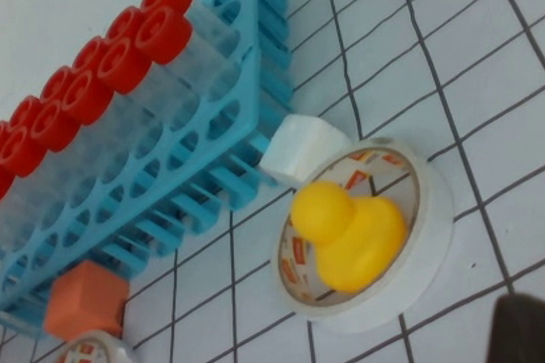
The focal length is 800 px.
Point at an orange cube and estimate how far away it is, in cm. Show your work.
Pixel: (88, 295)
Edge pixels: (51, 296), (123, 309)
Size in pixels = sqrt((123 - 51)^2 + (309 - 296)^2) = 73 px
Actual size: about 4.0 cm
Distance = focal length * actual size / size in pixels = 800 * 4.0 / 73 = 43.8 cm
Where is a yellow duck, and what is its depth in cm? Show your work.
Pixel: (356, 233)
Edge pixels: (328, 181), (377, 277)
Size in pixels = sqrt((377 - 328)^2 + (277 - 181)^2) = 108 px
Actual size: about 4.4 cm
Distance = focal length * actual size / size in pixels = 800 * 4.4 / 108 = 32.6 cm
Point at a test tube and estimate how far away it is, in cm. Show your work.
Pixel: (168, 39)
Edge pixels: (144, 22), (233, 85)
Size in pixels = sqrt((233 - 144)^2 + (85 - 22)^2) = 109 px
Actual size: about 5.6 cm
Distance = focal length * actual size / size in pixels = 800 * 5.6 / 109 = 41.1 cm
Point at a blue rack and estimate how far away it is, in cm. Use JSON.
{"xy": [170, 189], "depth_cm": 40.4}
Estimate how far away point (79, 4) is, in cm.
61.0
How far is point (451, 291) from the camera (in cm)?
30.3
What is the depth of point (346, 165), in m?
0.367
